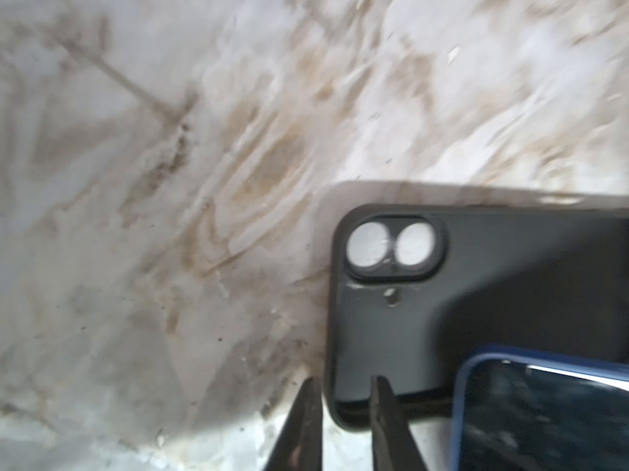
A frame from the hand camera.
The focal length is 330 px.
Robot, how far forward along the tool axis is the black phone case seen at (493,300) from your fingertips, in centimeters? 4.0
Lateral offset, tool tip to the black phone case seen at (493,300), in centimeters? 5.9 to the right
